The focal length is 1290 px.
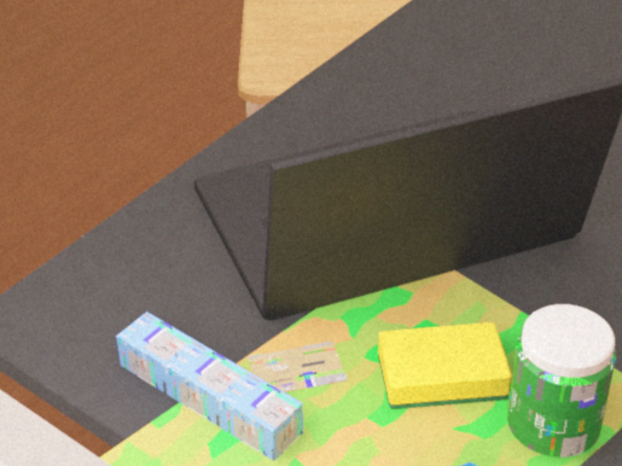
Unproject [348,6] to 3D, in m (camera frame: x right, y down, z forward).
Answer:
(0.078, -0.476, 2.721)

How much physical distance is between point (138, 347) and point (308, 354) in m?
0.17

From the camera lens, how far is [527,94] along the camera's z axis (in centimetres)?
160.4

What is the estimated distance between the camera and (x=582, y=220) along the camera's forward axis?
137.5 centimetres

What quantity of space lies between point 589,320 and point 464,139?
0.656 feet

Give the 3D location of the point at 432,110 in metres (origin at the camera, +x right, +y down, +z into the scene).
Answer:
(0.148, -0.149, 1.580)

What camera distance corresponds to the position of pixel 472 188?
4.125 ft

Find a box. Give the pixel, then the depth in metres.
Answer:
(211, 385), 1.176 metres

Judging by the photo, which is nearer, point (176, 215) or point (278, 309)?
point (278, 309)

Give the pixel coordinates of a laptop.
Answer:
[413, 199]

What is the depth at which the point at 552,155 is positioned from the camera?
4.149ft

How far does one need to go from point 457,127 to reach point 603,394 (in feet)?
0.88

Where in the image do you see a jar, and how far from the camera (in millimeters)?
[561, 380], 1101 millimeters

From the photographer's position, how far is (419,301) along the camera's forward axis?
1.32m

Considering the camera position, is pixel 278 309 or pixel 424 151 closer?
pixel 424 151

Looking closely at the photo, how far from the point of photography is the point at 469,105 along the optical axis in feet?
5.21

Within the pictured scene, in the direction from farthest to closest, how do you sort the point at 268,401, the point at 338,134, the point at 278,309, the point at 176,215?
the point at 338,134, the point at 176,215, the point at 278,309, the point at 268,401

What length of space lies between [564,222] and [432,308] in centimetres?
17.4

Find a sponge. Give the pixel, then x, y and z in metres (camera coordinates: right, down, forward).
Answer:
[443, 366], at (0.123, 0.124, 1.206)

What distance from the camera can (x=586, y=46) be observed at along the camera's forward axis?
1.69 m

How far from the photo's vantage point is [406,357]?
121.5cm
